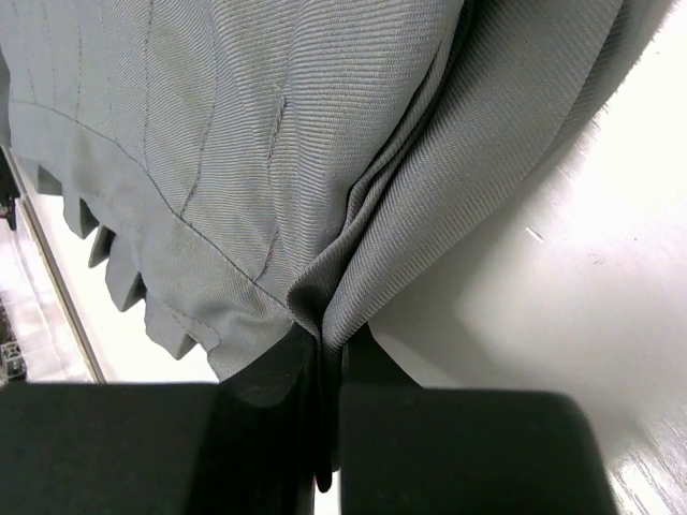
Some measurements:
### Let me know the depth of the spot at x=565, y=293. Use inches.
Roughly 3.9 in from the viewpoint.

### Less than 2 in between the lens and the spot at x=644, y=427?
No

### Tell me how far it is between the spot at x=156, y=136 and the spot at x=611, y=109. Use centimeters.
Estimated: 16.3 cm.

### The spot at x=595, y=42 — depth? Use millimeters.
That's 76 mm.

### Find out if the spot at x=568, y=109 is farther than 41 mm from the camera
Yes

